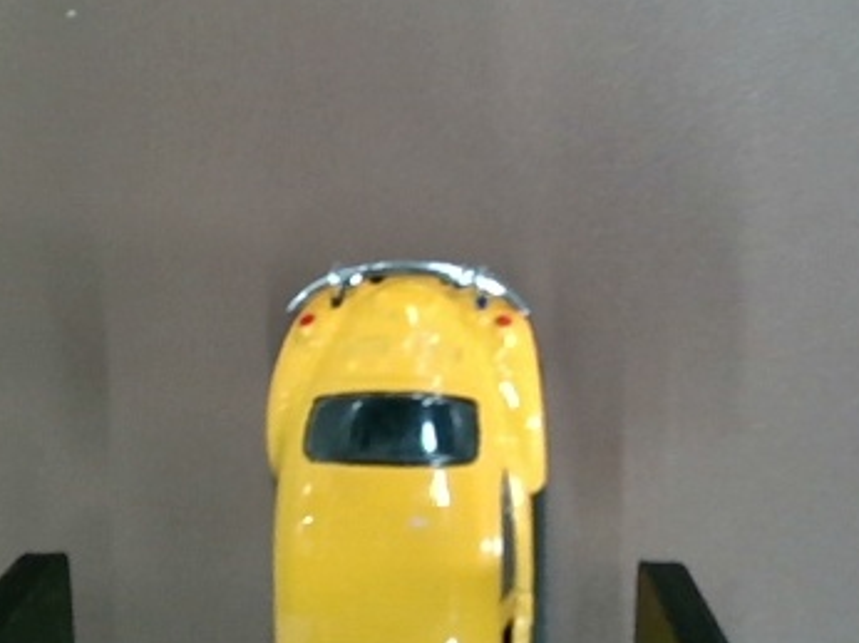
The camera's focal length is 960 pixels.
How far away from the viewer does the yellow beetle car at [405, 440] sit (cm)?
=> Roughly 13.6 cm.
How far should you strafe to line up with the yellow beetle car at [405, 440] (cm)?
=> It comes to 0.8 cm right.
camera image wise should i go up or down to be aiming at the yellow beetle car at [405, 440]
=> Go up.
